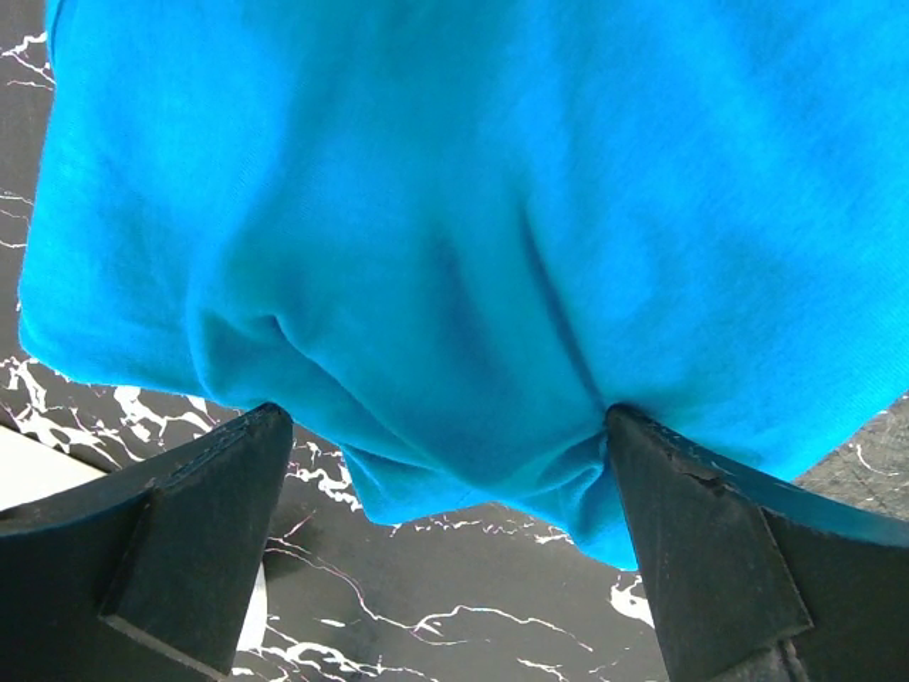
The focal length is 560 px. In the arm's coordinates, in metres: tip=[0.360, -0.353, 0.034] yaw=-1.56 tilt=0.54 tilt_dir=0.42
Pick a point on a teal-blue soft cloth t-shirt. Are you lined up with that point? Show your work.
Teal-blue soft cloth t-shirt: pixel (446, 228)
Where the gripper would land: (449, 418)
Error right in the picture ≈ 0.004 m
Error up in the picture ≈ 0.054 m
Picture right, in the arm's axes = (cos(yaw), sin(yaw)) = (cos(-1.56), sin(-1.56)) = (0.011, -1.000)
Picture up, in the arm's axes = (-sin(yaw), cos(yaw)) = (1.000, 0.011)
Move = error right × picture right + error up × picture up = 0.004 × (0.011, -1.000) + 0.054 × (1.000, 0.011) = (0.054, -0.003) m
Goal = tip + move = (0.360, -0.353) + (0.054, -0.003) = (0.414, -0.356) m
Distance to move = √(0.054² + (-0.003)²) = 0.054 m
Lined up (within 0.02 m)? 0.054 ≥ 0.02, so no
